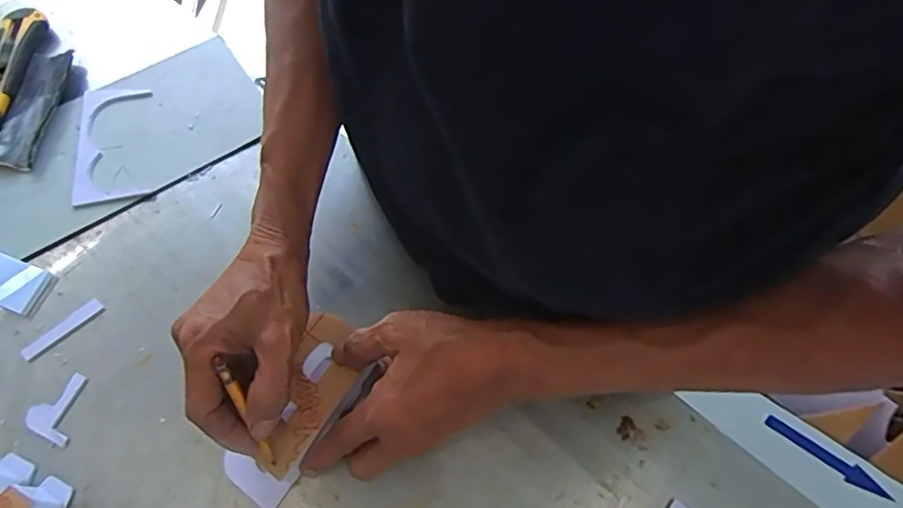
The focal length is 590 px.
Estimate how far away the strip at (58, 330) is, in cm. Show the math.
Edge pixels: (22, 357), (101, 302)
Actual span ≈ 7.7 cm
Span in the image = √((101 − 22)² + (357 − 302)²) = 96 px
Distance from the camera = focal length × actual span ÷ span in the image = 590 × 7.7 ÷ 96 = 47.3 cm
